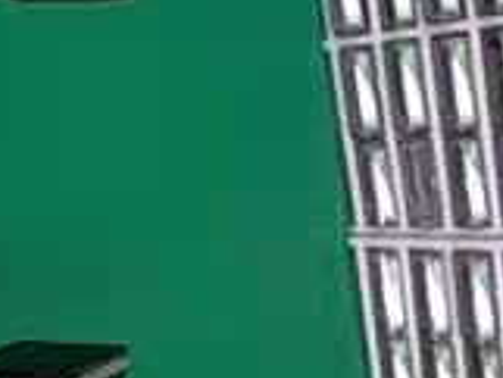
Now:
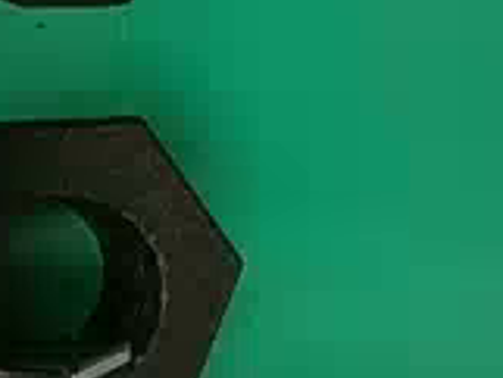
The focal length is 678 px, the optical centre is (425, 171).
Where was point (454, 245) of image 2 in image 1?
[124, 141]
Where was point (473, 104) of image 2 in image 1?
[128, 25]
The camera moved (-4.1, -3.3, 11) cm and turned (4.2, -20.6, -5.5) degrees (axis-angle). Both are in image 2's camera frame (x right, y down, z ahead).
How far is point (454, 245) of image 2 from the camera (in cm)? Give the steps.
In image 1: (124, 141)
Lens distortion: small
Corrected for the turn = (124, 141) rotated by (-4.2, 20.6, 5.5) degrees = (387, 176)
Parallax in y = 176 − 245 = -69 px
Pixels from centre = 176 − 171 = 5 px
Depth = (focal length × move down − pixels from centre × move ahead) / parallax = (678 × (-3.3) − 5 × 11) / (-69) = (-2237.4 − 55) / (-69) = -2292.4 / (-69) = 33.2 cm
